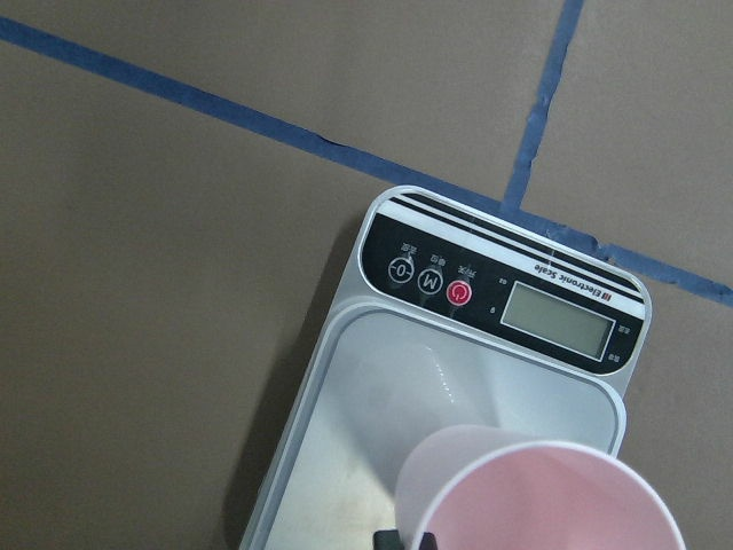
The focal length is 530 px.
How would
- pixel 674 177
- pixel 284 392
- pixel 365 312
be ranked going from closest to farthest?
pixel 365 312 < pixel 284 392 < pixel 674 177

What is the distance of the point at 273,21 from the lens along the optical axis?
25.3cm

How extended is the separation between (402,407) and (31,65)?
228 millimetres

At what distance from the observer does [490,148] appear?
266 millimetres

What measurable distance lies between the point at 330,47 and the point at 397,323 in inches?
5.36

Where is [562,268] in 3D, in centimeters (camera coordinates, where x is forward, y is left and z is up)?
(25.3, -9.3, 0.5)

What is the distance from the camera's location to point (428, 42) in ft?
0.858

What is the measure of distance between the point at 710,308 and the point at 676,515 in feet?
0.367

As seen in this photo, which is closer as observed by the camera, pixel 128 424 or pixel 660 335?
pixel 128 424

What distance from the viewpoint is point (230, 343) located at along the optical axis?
25.3cm

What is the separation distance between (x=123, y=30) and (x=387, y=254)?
160 millimetres

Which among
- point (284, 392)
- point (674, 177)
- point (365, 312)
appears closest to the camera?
point (365, 312)

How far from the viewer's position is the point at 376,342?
0.237m

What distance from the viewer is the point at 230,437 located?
0.254 metres

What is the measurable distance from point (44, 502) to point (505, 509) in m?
0.209

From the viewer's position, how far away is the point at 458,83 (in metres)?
0.264

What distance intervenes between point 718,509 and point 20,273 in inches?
14.70

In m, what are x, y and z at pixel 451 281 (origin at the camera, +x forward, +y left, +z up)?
(0.246, -0.039, -0.001)

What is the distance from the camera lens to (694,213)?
0.921 ft

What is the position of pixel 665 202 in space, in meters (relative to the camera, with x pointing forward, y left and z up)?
(0.278, -0.156, 0.040)

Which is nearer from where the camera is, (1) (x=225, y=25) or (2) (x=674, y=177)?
(1) (x=225, y=25)

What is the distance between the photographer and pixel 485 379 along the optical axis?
0.246m
